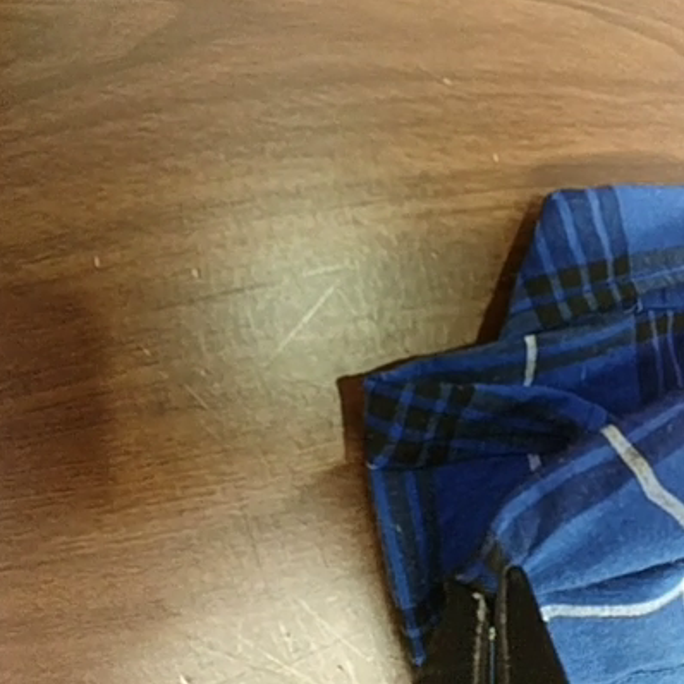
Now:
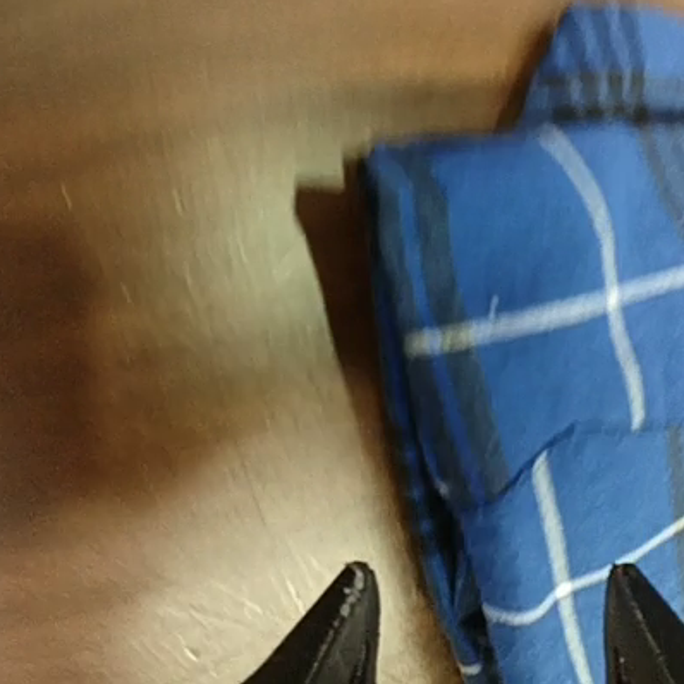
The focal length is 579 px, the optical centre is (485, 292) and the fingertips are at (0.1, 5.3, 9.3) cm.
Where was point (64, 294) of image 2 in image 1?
[87, 345]
